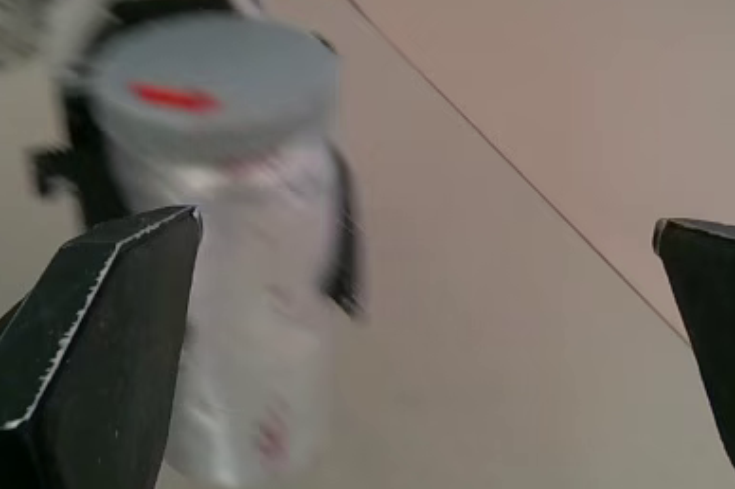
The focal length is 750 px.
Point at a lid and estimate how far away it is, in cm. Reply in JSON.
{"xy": [205, 86], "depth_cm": 15.2}
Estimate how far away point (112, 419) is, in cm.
7.0
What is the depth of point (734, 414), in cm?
8.4
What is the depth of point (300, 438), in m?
0.198
